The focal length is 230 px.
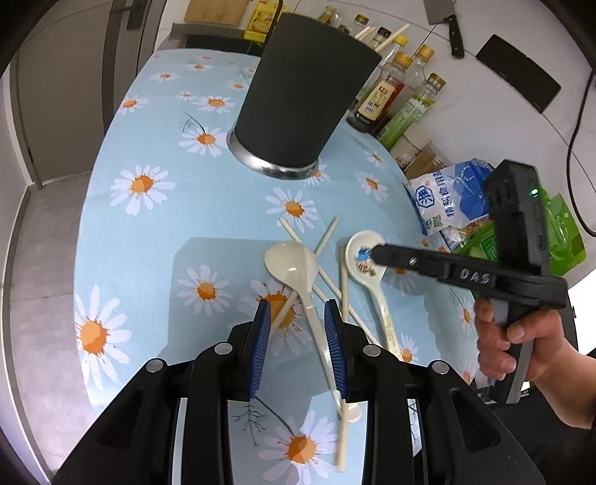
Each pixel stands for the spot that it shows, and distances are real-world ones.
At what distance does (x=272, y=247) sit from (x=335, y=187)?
0.13m

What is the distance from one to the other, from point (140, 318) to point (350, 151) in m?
0.36

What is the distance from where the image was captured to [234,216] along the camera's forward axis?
0.621ft

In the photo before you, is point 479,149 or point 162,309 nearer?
point 162,309

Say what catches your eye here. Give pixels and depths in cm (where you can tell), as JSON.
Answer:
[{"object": "white salt bag", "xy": [450, 197], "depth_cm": 31.3}, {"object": "daisy-print blue cloth", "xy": [148, 231], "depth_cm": 14.8}, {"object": "green packet", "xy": [562, 231]}, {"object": "plain cream spoon", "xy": [292, 263], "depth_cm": 18.1}, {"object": "painted spoon", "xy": [360, 250], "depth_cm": 20.0}, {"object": "tall black utensil holder", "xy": [298, 96], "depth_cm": 16.8}]

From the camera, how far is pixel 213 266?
159mm

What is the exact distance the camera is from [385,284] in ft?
0.73

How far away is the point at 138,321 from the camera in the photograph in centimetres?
11.6

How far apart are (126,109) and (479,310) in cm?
46.0

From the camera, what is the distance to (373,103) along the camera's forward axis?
0.37 metres

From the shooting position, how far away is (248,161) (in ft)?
0.74

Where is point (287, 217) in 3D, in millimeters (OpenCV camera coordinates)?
(-11, -29, 213)

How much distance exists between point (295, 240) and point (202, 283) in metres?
0.09

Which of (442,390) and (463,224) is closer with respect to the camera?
(442,390)

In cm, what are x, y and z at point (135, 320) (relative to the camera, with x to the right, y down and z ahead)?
(-10.5, 4.5, 11.5)

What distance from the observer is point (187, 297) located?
0.14 m

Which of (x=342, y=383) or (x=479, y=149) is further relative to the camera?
(x=479, y=149)

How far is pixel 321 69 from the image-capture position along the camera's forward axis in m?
0.14
